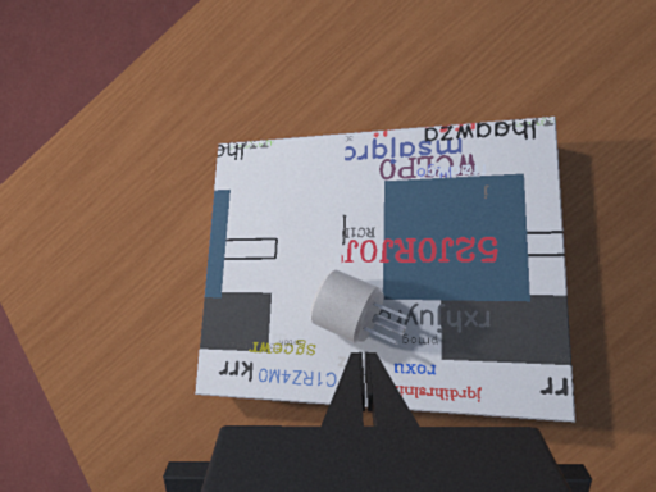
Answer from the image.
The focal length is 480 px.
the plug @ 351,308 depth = 22.2 cm.
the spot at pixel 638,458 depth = 24.2 cm.
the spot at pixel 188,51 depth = 37.4 cm.
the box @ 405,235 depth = 26.0 cm.
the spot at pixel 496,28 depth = 31.1 cm.
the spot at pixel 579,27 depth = 29.7 cm.
